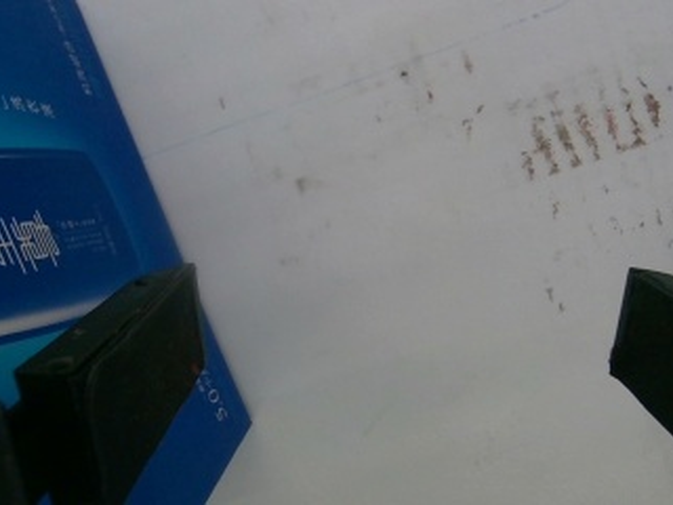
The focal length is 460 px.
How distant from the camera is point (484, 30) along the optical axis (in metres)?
0.22

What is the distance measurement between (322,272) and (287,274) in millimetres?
20

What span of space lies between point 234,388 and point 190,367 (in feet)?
0.56

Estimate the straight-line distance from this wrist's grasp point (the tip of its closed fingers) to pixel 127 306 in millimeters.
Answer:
61

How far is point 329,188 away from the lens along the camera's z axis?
23.9cm

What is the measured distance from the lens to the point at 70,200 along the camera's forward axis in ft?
0.58

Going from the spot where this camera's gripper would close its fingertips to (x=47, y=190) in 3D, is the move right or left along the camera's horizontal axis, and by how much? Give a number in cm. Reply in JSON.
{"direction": "left", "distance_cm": 12.0}

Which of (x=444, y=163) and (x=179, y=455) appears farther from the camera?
(x=444, y=163)

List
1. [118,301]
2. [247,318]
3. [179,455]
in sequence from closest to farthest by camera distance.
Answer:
[118,301], [179,455], [247,318]

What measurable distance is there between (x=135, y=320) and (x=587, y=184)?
0.23 metres

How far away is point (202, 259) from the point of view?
252 mm

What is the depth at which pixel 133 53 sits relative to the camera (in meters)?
0.24

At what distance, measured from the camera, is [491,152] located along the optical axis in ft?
0.75

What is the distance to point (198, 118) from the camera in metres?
0.24

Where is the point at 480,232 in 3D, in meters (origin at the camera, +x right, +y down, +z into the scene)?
(0.076, -0.010, 0.235)

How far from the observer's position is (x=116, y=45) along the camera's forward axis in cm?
23.8

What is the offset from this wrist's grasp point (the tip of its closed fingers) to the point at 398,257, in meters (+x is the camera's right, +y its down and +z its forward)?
(0.017, -0.004, 0.130)

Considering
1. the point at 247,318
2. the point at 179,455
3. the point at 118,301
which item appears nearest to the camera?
the point at 118,301

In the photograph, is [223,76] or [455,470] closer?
[223,76]

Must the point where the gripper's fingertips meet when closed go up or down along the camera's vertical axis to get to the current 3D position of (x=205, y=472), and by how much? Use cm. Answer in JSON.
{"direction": "down", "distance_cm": 9.2}

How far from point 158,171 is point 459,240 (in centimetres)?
16.4

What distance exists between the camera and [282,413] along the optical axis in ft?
0.86

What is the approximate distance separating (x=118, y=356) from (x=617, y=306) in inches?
9.71

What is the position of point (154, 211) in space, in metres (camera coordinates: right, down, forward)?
(-0.094, -0.021, 0.240)

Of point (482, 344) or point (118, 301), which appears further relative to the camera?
point (482, 344)

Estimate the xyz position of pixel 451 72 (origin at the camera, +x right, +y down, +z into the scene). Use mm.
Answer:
(57, -90, 224)
